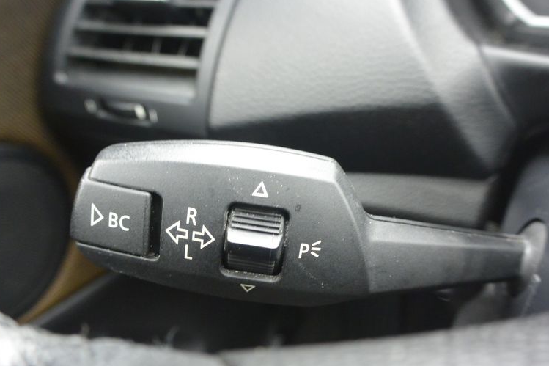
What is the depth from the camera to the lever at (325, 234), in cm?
14.7
